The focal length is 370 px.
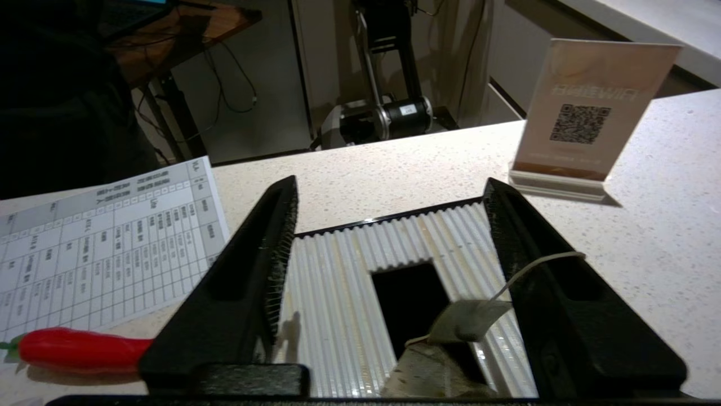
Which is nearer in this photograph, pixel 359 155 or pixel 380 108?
pixel 359 155

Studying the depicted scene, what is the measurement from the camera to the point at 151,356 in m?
0.065

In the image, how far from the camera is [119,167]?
0.602m

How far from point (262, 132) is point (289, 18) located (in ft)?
1.934

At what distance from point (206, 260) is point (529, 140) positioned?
1.169 feet

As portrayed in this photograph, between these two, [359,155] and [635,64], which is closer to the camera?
[635,64]

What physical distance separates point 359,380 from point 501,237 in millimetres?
72

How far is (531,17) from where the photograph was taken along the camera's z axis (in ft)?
3.549

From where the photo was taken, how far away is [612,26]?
792 millimetres

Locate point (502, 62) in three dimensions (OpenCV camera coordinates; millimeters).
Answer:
(488, -507, 1281)

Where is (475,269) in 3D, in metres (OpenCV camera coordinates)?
(0.049, 0.028, 0.162)

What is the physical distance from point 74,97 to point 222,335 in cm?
64.1

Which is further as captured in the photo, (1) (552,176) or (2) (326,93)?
(2) (326,93)

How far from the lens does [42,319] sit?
1.044 feet

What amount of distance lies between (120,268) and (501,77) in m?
1.320

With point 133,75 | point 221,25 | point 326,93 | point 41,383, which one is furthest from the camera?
point 326,93

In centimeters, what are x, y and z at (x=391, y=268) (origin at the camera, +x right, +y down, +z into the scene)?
(1.2, 2.8, 16.6)

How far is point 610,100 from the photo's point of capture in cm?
34.0

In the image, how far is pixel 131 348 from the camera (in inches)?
10.84

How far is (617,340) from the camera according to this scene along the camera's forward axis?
0.069 metres

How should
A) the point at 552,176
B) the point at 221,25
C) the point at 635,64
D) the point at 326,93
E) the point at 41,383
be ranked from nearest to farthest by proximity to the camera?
the point at 41,383 → the point at 635,64 → the point at 552,176 → the point at 221,25 → the point at 326,93

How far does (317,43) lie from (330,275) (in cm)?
168.2

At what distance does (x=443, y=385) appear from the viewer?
13.1 cm
